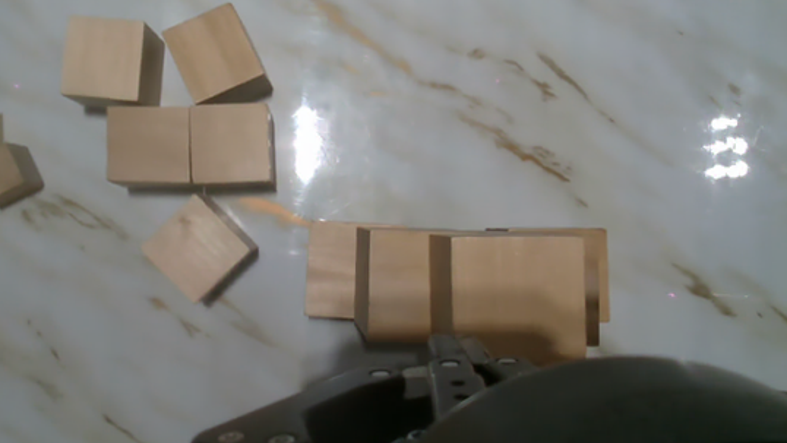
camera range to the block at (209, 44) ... 41.3 cm
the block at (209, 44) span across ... 4.8 cm
